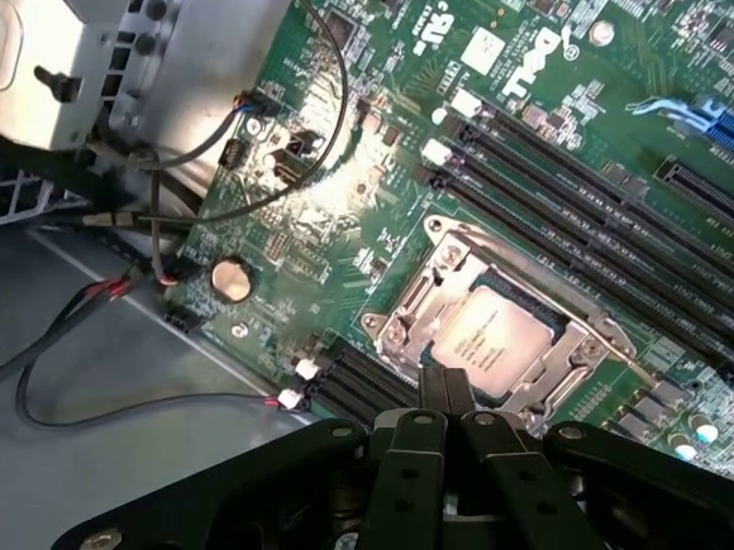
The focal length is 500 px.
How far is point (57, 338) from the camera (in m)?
0.19
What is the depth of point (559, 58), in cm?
17.9
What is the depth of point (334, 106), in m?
0.20
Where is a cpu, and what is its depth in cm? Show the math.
Location: (487, 339)
Endpoints: (454, 313), (526, 369)
Span in the image = sqrt((526 - 454)^2 + (369 - 313)^2) = 91 px
Actual span ≈ 3.9 cm
Distance from the camera = focal length * actual span / span in the image = 500 * 3.9 / 91 = 21.4 cm
